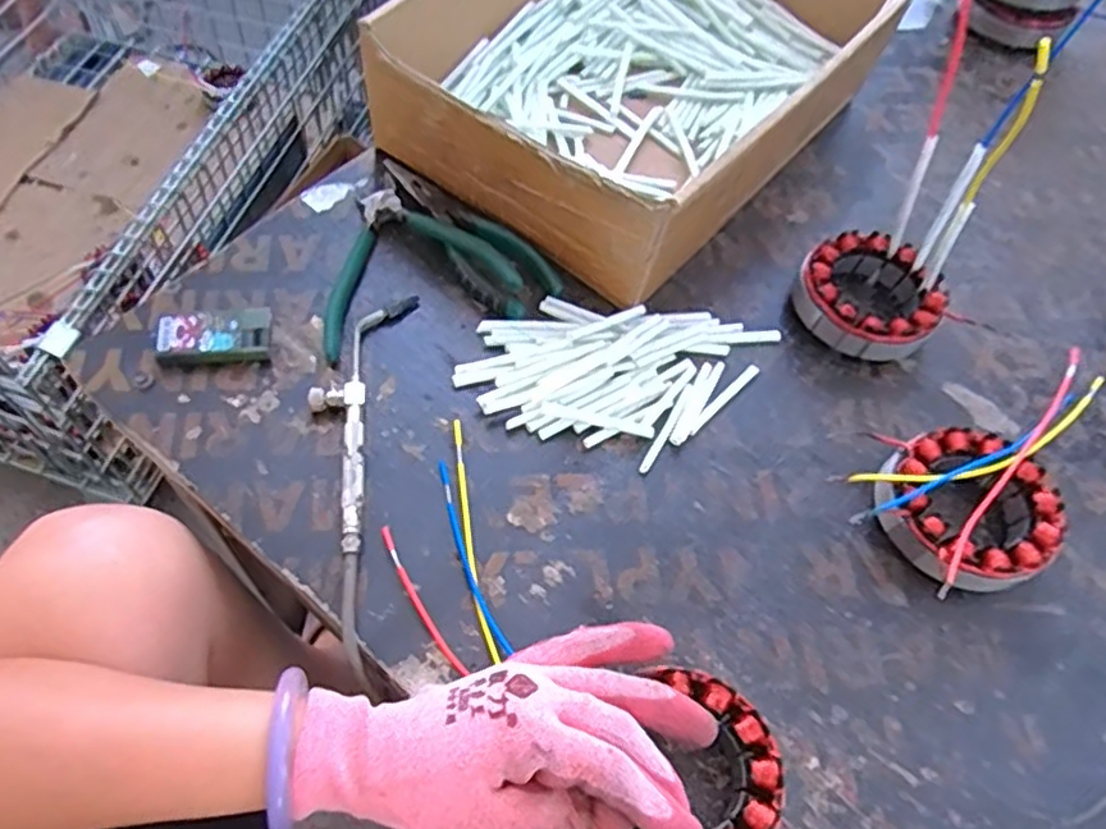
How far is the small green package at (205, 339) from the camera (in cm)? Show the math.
Edges: (154, 341), (271, 333)
Real size across the view ≈ 7.1 cm
Apparent size = √((271 - 154)² + (341 - 333)²) = 117 px
Focal length ≈ 750 px
Depth = focal length · real size / apparent size = 750 · 7.1 / 117 = 45.5 cm
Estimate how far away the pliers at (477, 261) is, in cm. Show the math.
Edges: (331, 289), (564, 289)
Real size across the view ≈ 15.3 cm
Apparent size = 564 - 331 = 233 px
Depth = focal length · real size / apparent size = 750 · 15.3 / 233 = 49.2 cm
